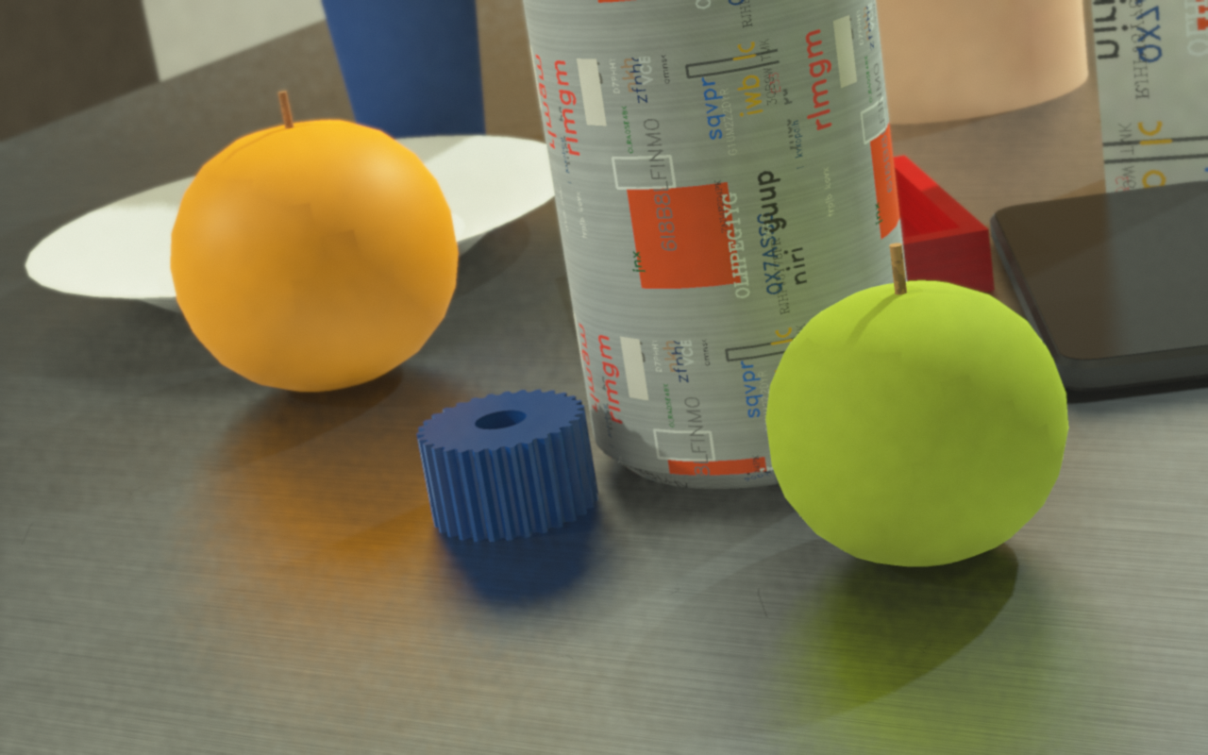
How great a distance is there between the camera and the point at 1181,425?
501 mm

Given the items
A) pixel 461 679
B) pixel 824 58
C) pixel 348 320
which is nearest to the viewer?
pixel 461 679

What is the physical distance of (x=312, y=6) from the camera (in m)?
2.076

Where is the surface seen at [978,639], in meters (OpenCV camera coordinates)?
(0.071, 0.050, 0.416)

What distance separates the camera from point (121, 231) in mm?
785

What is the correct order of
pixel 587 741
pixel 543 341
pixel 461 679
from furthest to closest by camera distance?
pixel 543 341
pixel 461 679
pixel 587 741

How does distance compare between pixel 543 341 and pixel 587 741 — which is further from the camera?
pixel 543 341

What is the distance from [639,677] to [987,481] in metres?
0.077

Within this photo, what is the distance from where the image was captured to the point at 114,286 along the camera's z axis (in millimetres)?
724

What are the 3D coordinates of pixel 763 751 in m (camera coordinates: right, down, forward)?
(0.028, 0.066, 0.388)

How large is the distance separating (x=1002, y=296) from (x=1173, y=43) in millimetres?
108

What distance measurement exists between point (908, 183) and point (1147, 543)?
0.247 metres

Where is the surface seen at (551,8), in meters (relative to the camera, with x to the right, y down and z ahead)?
(-0.012, -0.081, 0.480)

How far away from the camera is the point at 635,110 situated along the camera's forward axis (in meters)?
0.474

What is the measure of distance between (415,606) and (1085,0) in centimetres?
62.2

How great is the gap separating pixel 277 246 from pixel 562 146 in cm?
11.4

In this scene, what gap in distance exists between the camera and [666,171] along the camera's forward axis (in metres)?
0.476

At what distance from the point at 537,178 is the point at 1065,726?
41.3 cm

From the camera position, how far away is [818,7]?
47.1cm

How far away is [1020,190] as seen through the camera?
27.90 inches

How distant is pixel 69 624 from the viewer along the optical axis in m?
0.489

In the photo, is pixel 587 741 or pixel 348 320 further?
pixel 348 320

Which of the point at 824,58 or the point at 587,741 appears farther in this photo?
the point at 824,58
